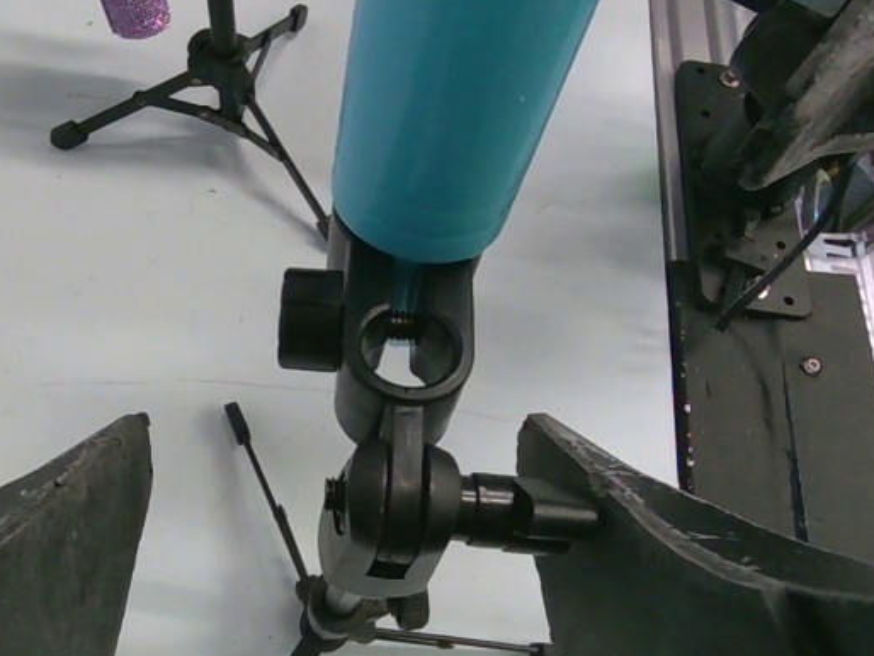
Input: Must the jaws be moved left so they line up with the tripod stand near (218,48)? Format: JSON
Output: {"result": true}
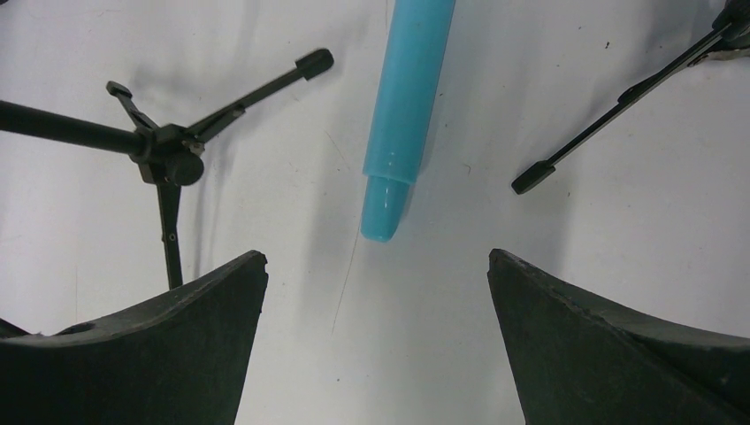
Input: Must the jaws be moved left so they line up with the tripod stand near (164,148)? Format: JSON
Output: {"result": true}
